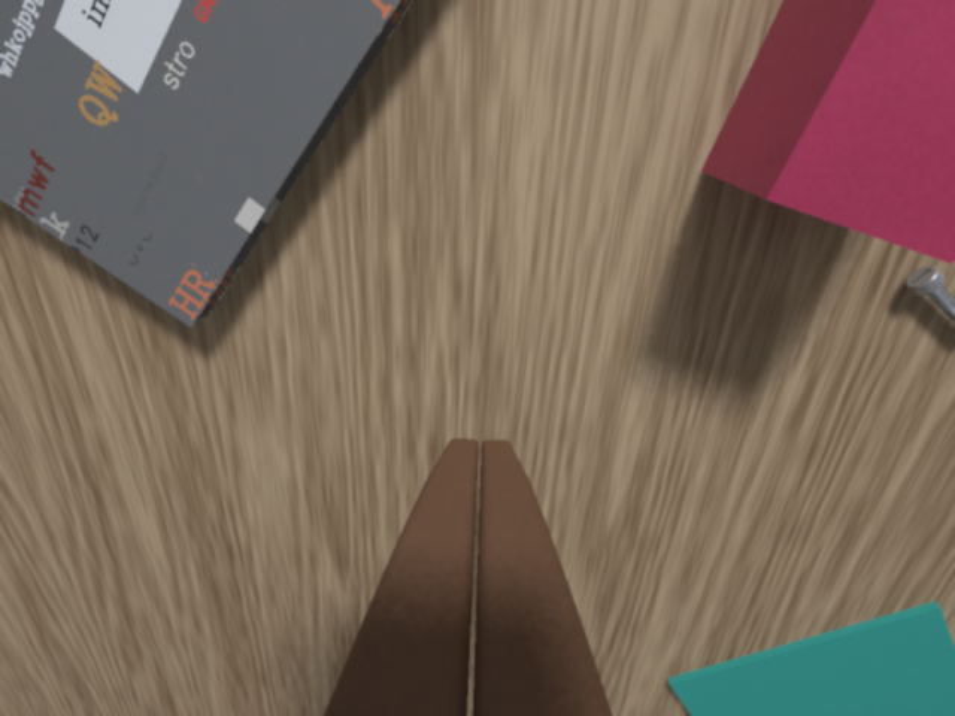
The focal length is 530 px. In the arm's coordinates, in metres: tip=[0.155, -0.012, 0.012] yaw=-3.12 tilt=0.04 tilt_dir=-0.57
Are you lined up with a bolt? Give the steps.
Bolt: pixel (933, 287)
Spot straight below the gripper: (485, 391)
Error right in the picture ≈ 0.089 m
Error up in the picture ≈ 0.033 m
Picture right, in the arm's axes = (cos(yaw), sin(yaw)) = (cos(-3.12), sin(-3.12)) = (-1.000, -0.022)
Picture up, in the arm's axes = (-sin(yaw), cos(yaw)) = (0.022, -1.000)
Move = error right × picture right + error up × picture up = 0.089 × (-1.000, -0.022) + 0.033 × (0.022, -1.000) = (-0.088, -0.035) m
Target = tip + move = (0.155, -0.012) + (-0.088, -0.035) = (0.067, -0.047) m
Length of the move = √((-0.088)² + (-0.035)²) = 0.095 m
Lined up (within 0.02 m)? 0.095 ≥ 0.02, so no
